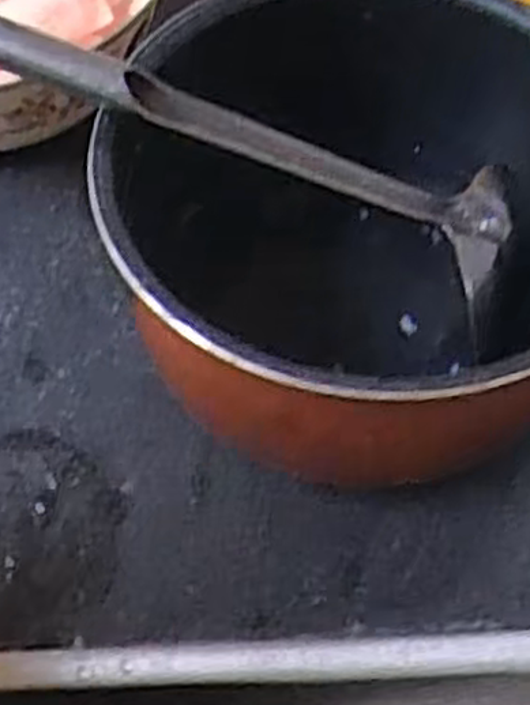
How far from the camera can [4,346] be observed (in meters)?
0.452

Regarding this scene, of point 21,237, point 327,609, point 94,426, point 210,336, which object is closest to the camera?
point 210,336

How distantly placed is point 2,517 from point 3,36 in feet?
0.633

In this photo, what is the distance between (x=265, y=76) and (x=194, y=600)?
0.237 meters

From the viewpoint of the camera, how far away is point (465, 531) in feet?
1.320

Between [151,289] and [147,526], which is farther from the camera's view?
[147,526]

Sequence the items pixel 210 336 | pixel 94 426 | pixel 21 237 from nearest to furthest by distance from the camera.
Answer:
pixel 210 336 → pixel 94 426 → pixel 21 237

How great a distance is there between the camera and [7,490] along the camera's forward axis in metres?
0.419

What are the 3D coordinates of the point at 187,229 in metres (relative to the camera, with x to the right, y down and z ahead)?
(-0.038, -0.060, 0.483)

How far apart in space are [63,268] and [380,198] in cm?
17.2

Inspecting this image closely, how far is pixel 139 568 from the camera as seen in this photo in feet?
1.321

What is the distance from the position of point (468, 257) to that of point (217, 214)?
141 mm

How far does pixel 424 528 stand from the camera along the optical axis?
40.5cm

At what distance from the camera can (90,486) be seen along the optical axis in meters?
0.419

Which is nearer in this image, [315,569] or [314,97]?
[315,569]

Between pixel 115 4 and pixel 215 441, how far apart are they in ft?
0.806

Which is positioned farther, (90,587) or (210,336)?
(90,587)

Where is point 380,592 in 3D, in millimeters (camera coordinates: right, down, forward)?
(45, 93, 394)

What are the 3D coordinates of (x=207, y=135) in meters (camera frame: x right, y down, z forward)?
(-0.022, -0.082, 0.374)

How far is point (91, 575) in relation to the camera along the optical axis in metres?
0.401

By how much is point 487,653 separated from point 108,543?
0.152 m

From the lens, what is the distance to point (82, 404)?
439 mm

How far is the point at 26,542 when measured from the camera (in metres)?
0.408
